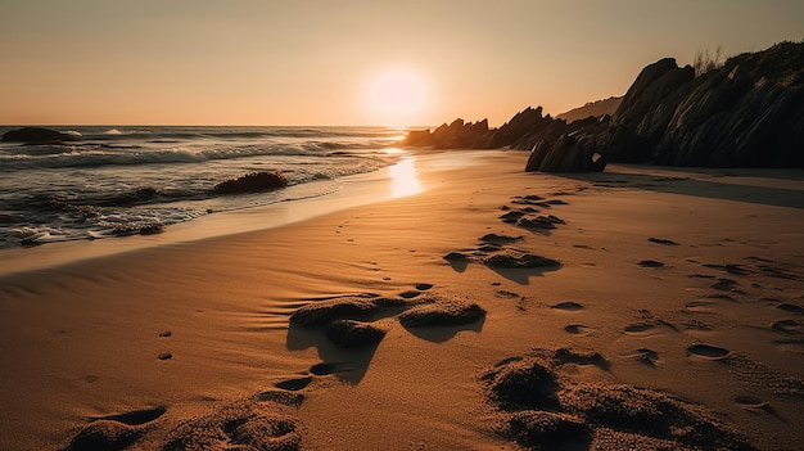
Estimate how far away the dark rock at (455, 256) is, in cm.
474.2
